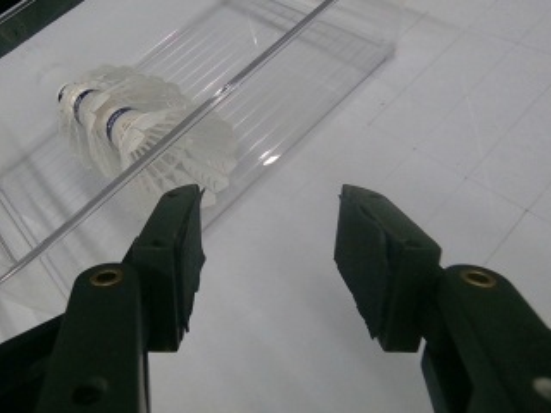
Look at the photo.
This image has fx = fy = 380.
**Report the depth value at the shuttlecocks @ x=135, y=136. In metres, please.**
Roughly 0.172m.

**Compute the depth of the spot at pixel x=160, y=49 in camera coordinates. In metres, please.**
Roughly 0.287m.

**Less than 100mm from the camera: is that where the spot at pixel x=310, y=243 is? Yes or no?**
No.

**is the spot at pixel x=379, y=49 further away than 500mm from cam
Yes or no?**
No.

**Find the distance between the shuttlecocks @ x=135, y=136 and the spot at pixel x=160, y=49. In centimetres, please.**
Roughly 14.9cm.

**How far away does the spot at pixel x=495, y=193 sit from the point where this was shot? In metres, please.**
Roughly 0.196m.

